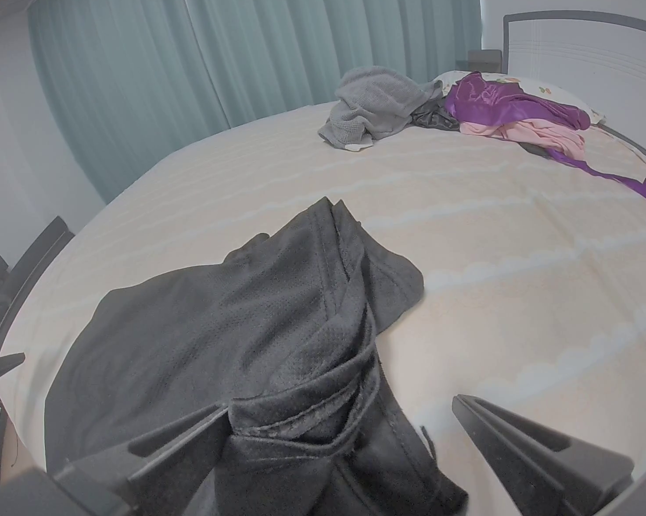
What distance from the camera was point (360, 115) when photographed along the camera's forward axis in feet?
1.076

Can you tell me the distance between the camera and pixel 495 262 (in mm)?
130

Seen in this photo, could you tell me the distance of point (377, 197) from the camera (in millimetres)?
218

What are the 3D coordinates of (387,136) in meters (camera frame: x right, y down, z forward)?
(0.109, -0.219, 0.374)

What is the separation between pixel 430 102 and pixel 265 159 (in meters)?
0.346

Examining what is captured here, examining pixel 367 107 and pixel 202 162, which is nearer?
pixel 367 107

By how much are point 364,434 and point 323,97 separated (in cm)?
161.8

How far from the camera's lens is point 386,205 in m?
0.206

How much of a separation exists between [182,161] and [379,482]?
3.253 ft

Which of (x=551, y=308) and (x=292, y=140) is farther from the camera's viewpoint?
(x=292, y=140)

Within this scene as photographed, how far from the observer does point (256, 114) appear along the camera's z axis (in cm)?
136.3

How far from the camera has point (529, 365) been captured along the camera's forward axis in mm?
78

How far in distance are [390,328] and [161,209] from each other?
45.6 cm

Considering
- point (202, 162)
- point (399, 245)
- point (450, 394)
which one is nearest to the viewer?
point (450, 394)

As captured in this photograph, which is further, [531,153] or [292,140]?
[292,140]

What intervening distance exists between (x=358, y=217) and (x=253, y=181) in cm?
20.9

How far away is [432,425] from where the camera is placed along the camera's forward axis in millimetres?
75

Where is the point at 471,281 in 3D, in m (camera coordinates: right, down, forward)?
(0.094, 0.013, 0.125)

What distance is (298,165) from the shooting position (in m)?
0.339

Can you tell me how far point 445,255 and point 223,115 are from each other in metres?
1.723

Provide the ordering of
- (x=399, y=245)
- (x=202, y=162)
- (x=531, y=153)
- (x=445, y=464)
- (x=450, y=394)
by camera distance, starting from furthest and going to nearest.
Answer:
(x=202, y=162) → (x=531, y=153) → (x=399, y=245) → (x=450, y=394) → (x=445, y=464)

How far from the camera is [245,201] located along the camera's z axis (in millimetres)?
288

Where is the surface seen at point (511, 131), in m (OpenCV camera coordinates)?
(0.313, -0.230, 0.291)
